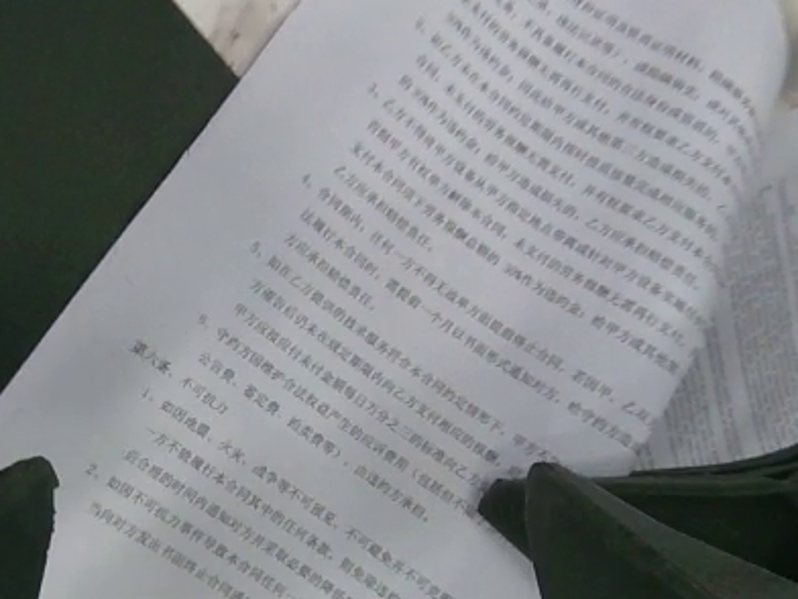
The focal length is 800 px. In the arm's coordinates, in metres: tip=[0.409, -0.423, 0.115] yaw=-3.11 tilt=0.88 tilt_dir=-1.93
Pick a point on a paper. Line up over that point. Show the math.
Paper: at (420, 276)
Spot straight below the gripper: (166, 419)
Gap right in the image ≈ 0.081 m
Gap up in the image ≈ 0.043 m
Image right, in the arm's axes = (cos(yaw), sin(yaw)) = (cos(-3.11), sin(-3.11)) = (-1.000, -0.032)
Image up, in the arm's axes = (-sin(yaw), cos(yaw)) = (0.032, -1.000)
Move = gap right × image right + gap up × image up = 0.081 × (-1.000, -0.032) + 0.043 × (0.032, -1.000) = (-0.080, -0.046) m
Goal = tip + move = (0.409, -0.423) + (-0.080, -0.046) = (0.329, -0.469) m
Length of the move = √((-0.080)² + (-0.046)²) = 0.092 m
Lined up already (within 0.02 m)? 0.092 ≥ 0.02, so no
